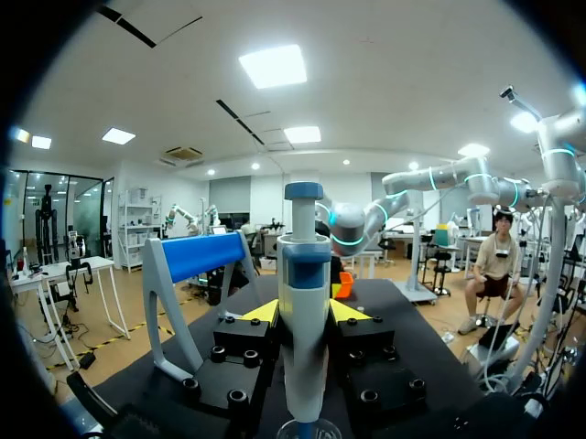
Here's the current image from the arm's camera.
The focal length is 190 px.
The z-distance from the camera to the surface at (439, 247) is 2.20 m.
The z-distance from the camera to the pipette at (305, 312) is 0.08 m.
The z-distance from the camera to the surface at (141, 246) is 3.31 m.
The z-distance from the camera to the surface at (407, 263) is 4.26 m.
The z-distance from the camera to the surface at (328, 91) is 1.94 m.
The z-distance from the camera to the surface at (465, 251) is 3.48 m.
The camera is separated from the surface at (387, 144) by 3.48 m.
